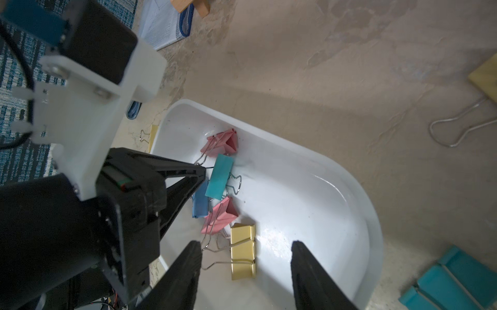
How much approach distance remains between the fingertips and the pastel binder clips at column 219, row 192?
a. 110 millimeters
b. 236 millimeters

a

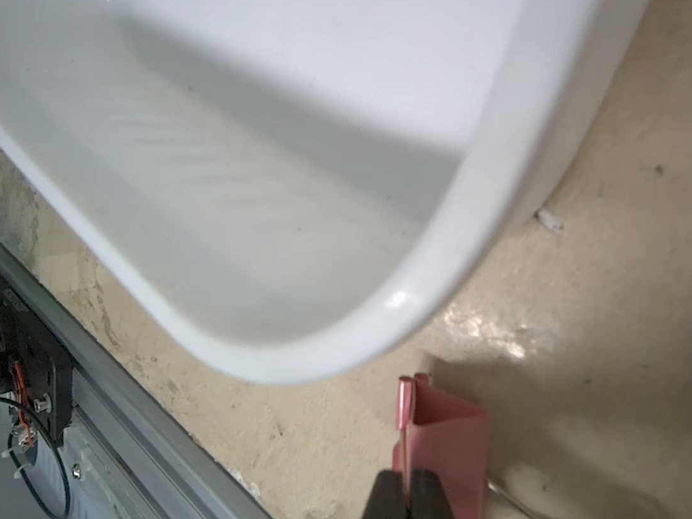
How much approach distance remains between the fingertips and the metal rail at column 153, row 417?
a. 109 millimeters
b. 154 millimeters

a

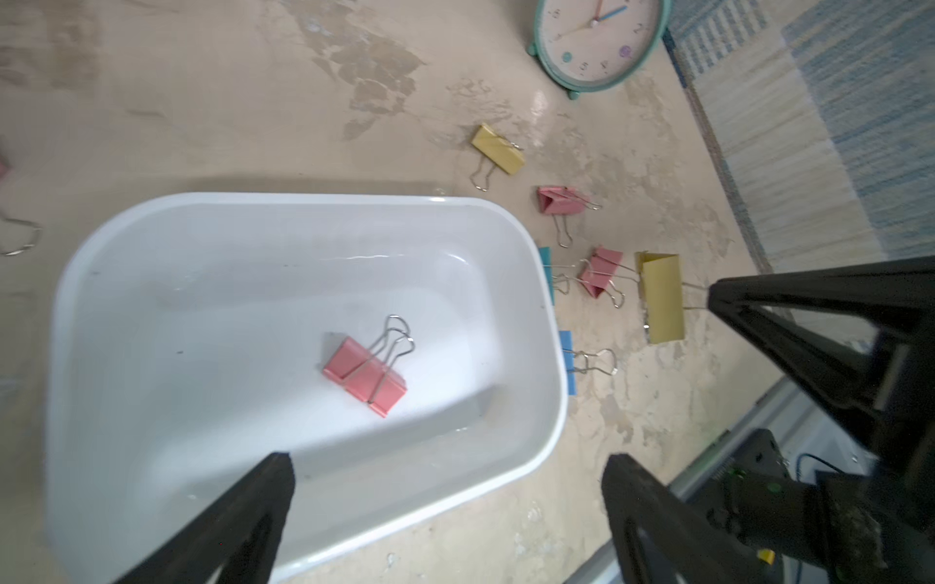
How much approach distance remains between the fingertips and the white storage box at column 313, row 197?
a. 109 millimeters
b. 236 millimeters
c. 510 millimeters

a

